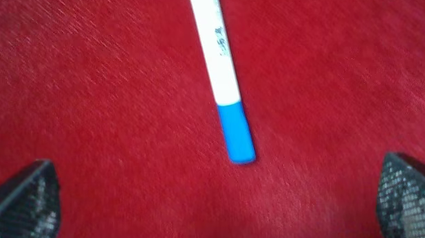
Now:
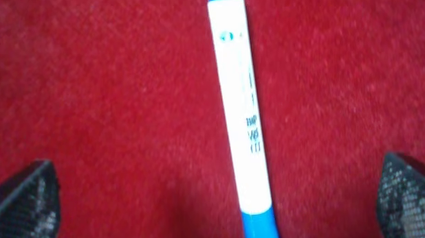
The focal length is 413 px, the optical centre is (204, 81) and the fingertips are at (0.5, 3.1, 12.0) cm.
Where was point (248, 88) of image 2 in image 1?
[214, 5]
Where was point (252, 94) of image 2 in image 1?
[217, 11]
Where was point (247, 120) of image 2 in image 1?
[215, 30]
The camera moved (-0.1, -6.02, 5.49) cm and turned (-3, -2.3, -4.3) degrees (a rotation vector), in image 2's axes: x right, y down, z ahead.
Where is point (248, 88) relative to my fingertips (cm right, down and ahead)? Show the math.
In image 1: (214, 5)
Lens distortion: small
Without the rotation = (214, 5) rotated by (3, 2.3, 4.3) degrees = (237, -16)
Shift in y = -16 - 88 = -104 px
Pixels from centre = -16 - 81 = -97 px
Depth = (focal length * move down - pixels from centre * move ahead) / shift = (413 * (-6.02) - (-97) * 5.49) / (-104) = (-2486.26 - (-532.53)) / (-104) = -1953.73 / (-104) = 18.8 cm
Right of the camera = (x - centre x) * depth / focal length = (248 - 204) * 18.8 / 413 = 2.0 cm
Down from the camera = (y - centre y) * depth / focal length = (88 - 81) * 18.8 / 413 = 0.3 cm
From the fingertips = (right, down, depth) - fingertips = (2.0, 0.3, 18.8) - (0.5, 3.1, 12.0) = (1.5, -2.8, 6.8) cm
Between the fingers? no
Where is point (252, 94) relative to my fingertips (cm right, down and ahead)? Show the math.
In image 1: (217, 11)
Lens distortion: small
Without the rotation = (217, 11) rotated by (3, 2.3, 4.3) degrees = (240, -10)
Shift in y = -10 - 94 = -104 px
Pixels from centre = -10 - 81 = -91 px
Depth = (focal length * move down - pixels from centre * move ahead) / shift = (413 * (-6.02) - (-91) * 5.49) / (-104) = (-2486.26 - (-499.59)) / (-104) = -1986.67 / (-104) = 19.1 cm
Right of the camera = (x - centre x) * depth / focal length = (252 - 204) * 19.1 / 413 = 2.2 cm
Down from the camera = (y - centre y) * depth / focal length = (94 - 81) * 19.1 / 413 = 0.6 cm
From the fingertips = (right, down, depth) - fingertips = (2.2, 0.6, 19.1) - (0.5, 3.1, 12.0) = (1.7, -2.5, 7.1) cm
Between the fingers? no
